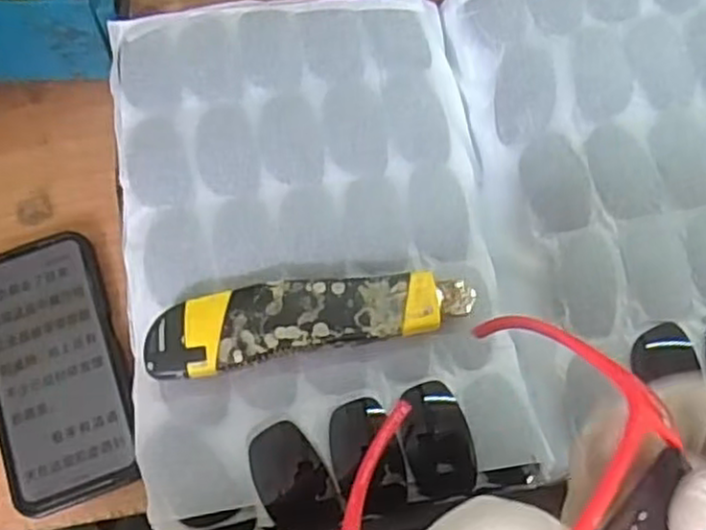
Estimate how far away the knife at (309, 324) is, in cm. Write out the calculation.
Edge pixels: (142, 353), (474, 288)
Actual span across the line of sight ≈ 16.8 cm
Span in pixels = √((474 - 142)² + (353 - 288)²) = 338 px
Focal length ≈ 720 px
Distance = focal length × actual span / span in pixels = 720 × 16.8 / 338 = 35.8 cm
